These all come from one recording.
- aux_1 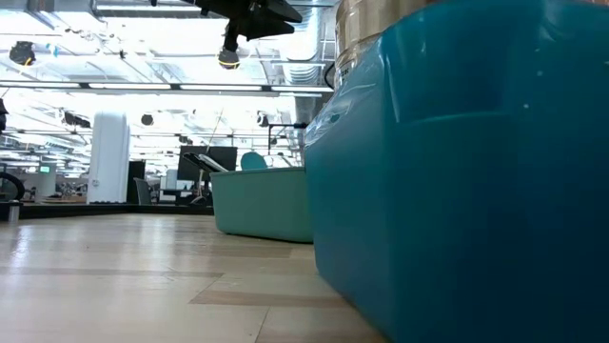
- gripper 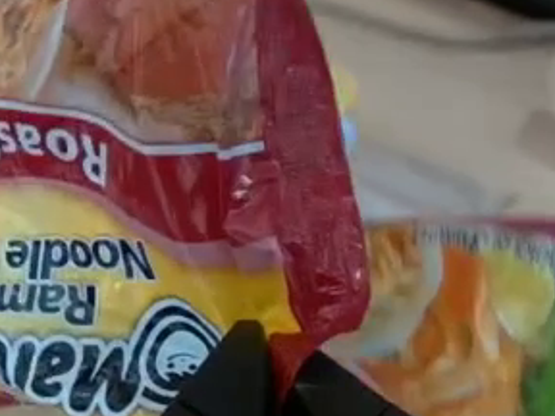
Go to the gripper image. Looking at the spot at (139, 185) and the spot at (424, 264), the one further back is the spot at (424, 264).
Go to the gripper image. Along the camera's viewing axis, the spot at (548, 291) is 146mm out.
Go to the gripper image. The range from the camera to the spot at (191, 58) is 119mm.
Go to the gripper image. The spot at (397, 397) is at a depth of 157mm.
